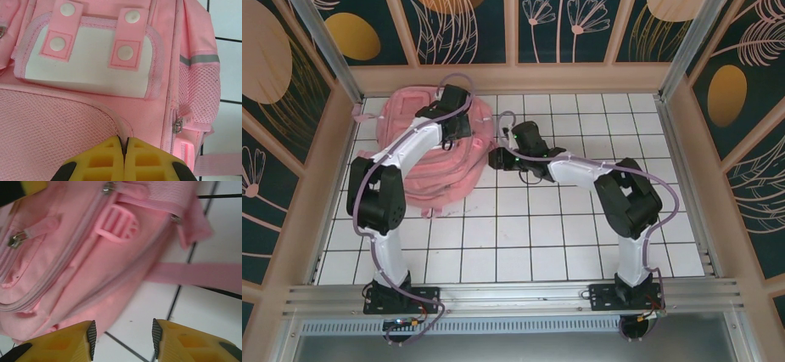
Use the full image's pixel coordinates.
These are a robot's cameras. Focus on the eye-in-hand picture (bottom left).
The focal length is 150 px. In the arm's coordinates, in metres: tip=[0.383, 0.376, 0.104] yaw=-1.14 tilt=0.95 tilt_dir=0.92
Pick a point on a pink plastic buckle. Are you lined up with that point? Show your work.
Pink plastic buckle: pixel (117, 226)
Going straight down, the gripper lands at: (169, 326)
Error right in the picture ≈ -0.015 m
Error up in the picture ≈ 0.092 m
Picture right, in the arm's axes = (cos(yaw), sin(yaw)) = (cos(-1.14), sin(-1.14)) = (0.418, -0.909)
Picture up, in the arm's axes = (-sin(yaw), cos(yaw)) = (0.909, 0.418)
Move = error right * picture right + error up * picture up = -0.015 * (0.418, -0.909) + 0.092 * (0.909, 0.418) = (0.077, 0.052) m
New position = tip + move = (0.383, 0.376) + (0.077, 0.052) = (0.460, 0.428) m
Distance to move = sqrt(0.077^2 + 0.052^2) = 0.093 m
Lined up (within 0.02 m)? 0.093 >= 0.02, so no
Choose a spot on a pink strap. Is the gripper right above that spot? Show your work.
Pink strap: pixel (196, 275)
Going straight down, the gripper lands at: (169, 326)
Error right in the picture ≈ 0.036 m
Error up in the picture ≈ 0.050 m
Picture right, in the arm's axes = (cos(yaw), sin(yaw)) = (cos(-1.14), sin(-1.14)) = (0.418, -0.909)
Picture up, in the arm's axes = (-sin(yaw), cos(yaw)) = (0.909, 0.418)
Move = error right * picture right + error up * picture up = 0.036 * (0.418, -0.909) + 0.050 * (0.909, 0.418) = (0.060, -0.012) m
New position = tip + move = (0.383, 0.376) + (0.060, -0.012) = (0.443, 0.364) m
Distance to move = sqrt(0.060^2 + (-0.012)^2) = 0.061 m
Lined up (within 0.02 m)? 0.061 >= 0.02, so no
